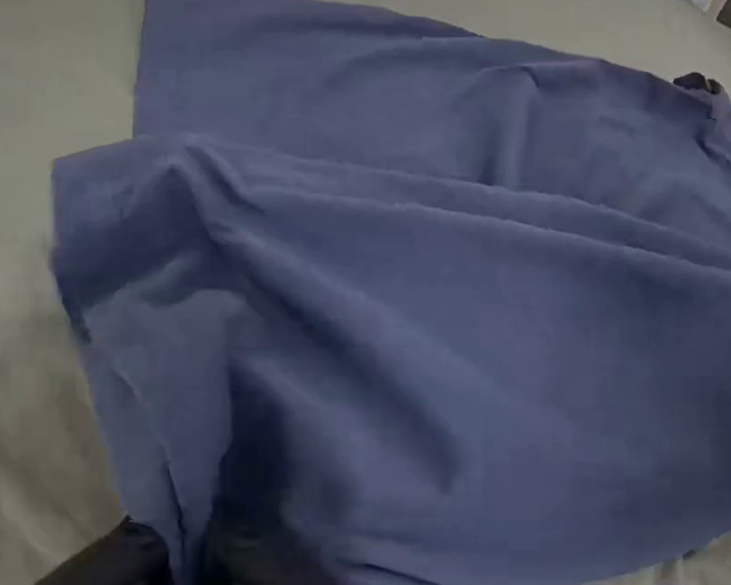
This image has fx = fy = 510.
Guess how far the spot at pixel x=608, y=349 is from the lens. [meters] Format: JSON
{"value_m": 0.211}
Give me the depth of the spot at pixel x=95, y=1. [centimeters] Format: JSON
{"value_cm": 23.3}
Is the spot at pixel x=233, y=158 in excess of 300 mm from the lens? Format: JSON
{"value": false}
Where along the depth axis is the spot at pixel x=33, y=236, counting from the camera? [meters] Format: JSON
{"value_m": 0.148}
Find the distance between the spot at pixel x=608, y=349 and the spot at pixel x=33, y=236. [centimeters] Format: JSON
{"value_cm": 23.2}
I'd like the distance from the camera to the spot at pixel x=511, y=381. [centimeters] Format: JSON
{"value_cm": 18.7}
